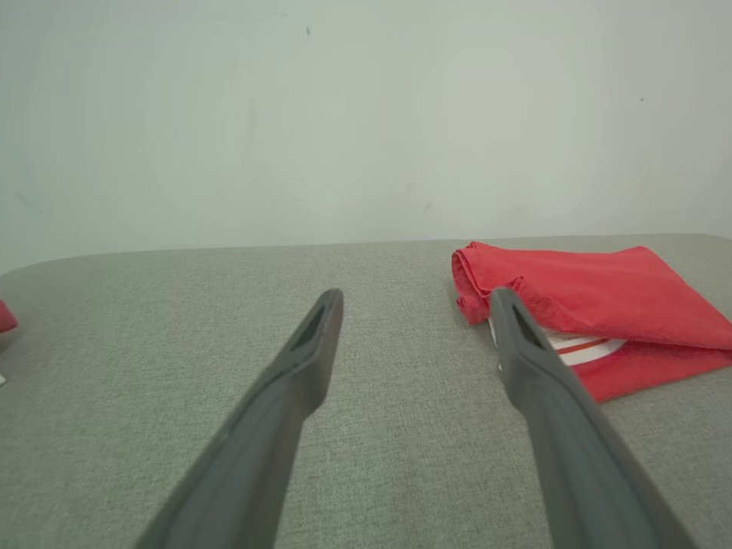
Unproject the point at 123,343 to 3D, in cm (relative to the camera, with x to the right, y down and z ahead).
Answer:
(-17.3, 4.9, 28.7)

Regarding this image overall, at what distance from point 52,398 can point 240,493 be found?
10.01 inches

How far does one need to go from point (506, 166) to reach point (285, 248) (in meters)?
0.39

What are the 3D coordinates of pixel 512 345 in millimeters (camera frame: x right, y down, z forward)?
(34, 16, 84)

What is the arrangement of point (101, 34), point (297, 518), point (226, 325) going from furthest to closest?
point (101, 34) → point (226, 325) → point (297, 518)

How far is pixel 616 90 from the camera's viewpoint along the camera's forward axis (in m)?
0.55

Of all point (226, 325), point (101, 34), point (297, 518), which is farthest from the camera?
point (101, 34)

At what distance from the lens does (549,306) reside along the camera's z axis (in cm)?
25.4

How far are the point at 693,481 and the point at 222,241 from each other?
60.1cm

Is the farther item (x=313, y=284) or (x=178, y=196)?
(x=178, y=196)

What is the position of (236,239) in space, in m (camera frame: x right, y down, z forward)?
(-0.197, -0.054, 0.603)

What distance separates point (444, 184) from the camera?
0.60 meters

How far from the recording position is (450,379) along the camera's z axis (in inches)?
9.59

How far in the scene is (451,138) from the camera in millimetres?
565

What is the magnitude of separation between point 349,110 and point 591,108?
1.285ft

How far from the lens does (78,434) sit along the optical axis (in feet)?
0.72

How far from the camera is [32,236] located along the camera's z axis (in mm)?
574

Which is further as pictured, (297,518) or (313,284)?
(313,284)

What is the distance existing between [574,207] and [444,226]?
0.802ft

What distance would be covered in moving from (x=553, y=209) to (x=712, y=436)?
0.50m

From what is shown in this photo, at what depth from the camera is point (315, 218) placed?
1.970 ft

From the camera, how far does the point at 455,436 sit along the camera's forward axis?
20.9 cm

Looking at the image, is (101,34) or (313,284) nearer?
(313,284)
